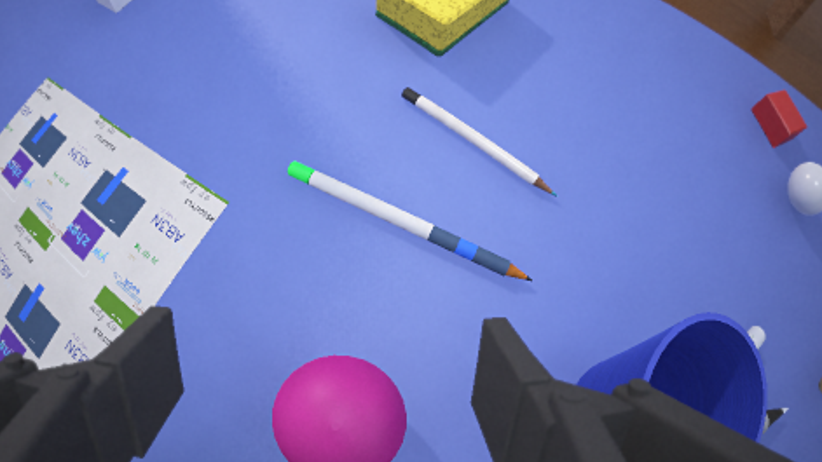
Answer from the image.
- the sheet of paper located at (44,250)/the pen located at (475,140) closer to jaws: the pen
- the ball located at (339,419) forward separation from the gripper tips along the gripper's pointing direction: 0.033 m
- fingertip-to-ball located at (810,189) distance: 0.373 m
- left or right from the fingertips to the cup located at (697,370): right
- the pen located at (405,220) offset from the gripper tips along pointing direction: 0.125 m
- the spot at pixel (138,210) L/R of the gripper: left
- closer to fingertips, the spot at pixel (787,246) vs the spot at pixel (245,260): the spot at pixel (245,260)
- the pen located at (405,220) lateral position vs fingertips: right by 0.033 m
